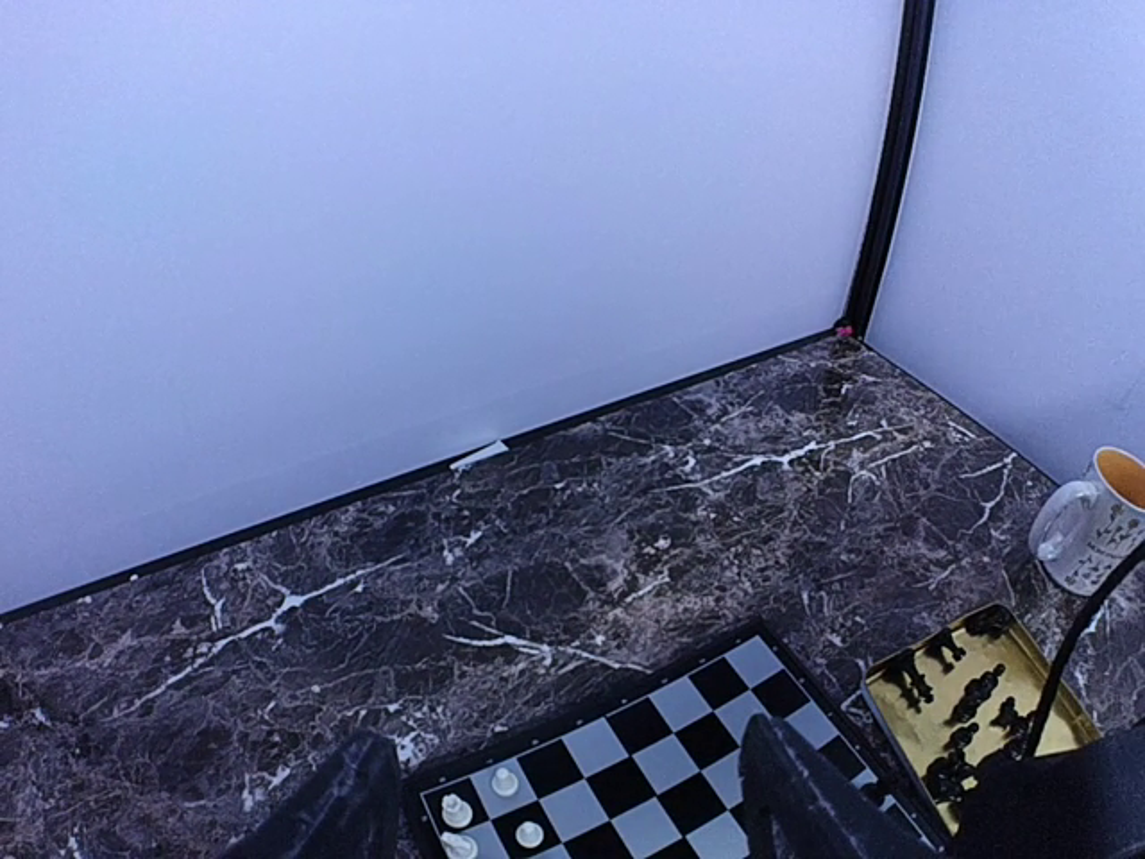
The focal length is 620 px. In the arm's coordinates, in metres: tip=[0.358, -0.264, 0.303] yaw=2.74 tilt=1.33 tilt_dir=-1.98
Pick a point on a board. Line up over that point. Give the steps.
Board: at (630, 777)
Spot straight below the gripper: below the picture
Gap right in the picture: about 0.044 m
Gap up in the picture: about 0.096 m
Picture right, in the arm's axes = (cos(yaw), sin(yaw)) = (cos(2.74), sin(2.74)) = (-0.920, 0.391)
Picture up, in the arm's axes = (-sin(yaw), cos(yaw)) = (-0.391, -0.920)
Move = gap right * picture right + gap up * picture up = 0.044 * (-0.920, 0.391) + 0.096 * (-0.391, -0.920) = (-0.078, -0.071) m
New position = tip + move = (0.358, -0.264) + (-0.078, -0.071) = (0.280, -0.335) m
Distance to move = sqrt((-0.078)^2 + (-0.071)^2) = 0.105 m
Lined up to begin with (within 0.02 m)? 0.105 >= 0.02, so no
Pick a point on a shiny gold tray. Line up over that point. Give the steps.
Shiny gold tray: at (920, 732)
Spot straight below the gripper: below the picture
Gap right in the picture: about 0.260 m
Gap up in the picture: about 0.106 m
Picture right, in the arm's axes = (cos(yaw), sin(yaw)) = (cos(2.74), sin(2.74)) = (-0.920, 0.391)
Picture up, in the arm's axes = (-sin(yaw), cos(yaw)) = (-0.391, -0.920)
Move = gap right * picture right + gap up * picture up = 0.260 * (-0.920, 0.391) + 0.106 * (-0.391, -0.920) = (-0.281, 0.004) m
New position = tip + move = (0.358, -0.264) + (-0.281, 0.004) = (0.077, -0.260) m
Distance to move = sqrt((-0.281)^2 + 0.004^2) = 0.281 m
Lined up to begin with (within 0.02 m)? 0.281 >= 0.02, so no
